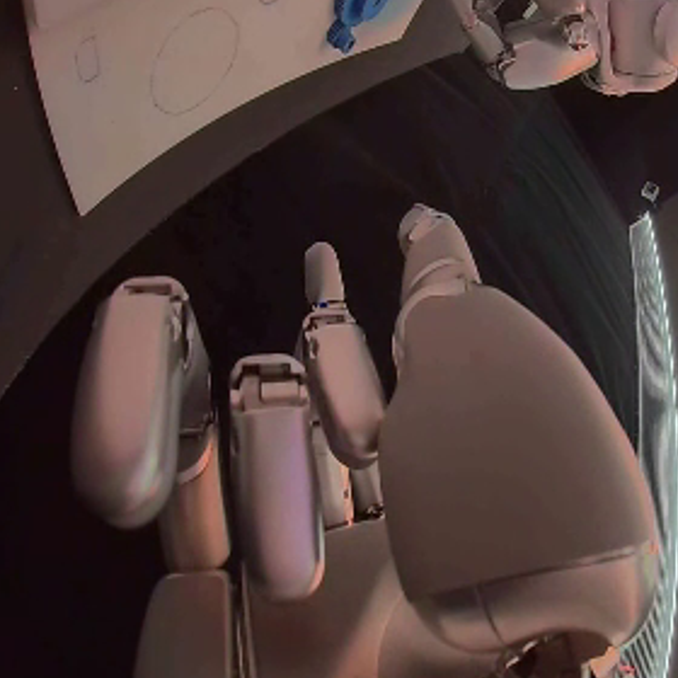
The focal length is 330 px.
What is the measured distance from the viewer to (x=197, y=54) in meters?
0.181

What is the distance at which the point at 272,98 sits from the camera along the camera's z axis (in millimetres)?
275

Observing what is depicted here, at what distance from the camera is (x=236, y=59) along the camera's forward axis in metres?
0.211

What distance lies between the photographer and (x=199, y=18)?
0.163 m

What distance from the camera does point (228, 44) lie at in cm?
19.7

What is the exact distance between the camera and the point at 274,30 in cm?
21.8

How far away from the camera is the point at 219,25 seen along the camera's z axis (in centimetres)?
17.8

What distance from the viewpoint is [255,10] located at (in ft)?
0.624

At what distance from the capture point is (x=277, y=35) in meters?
0.223
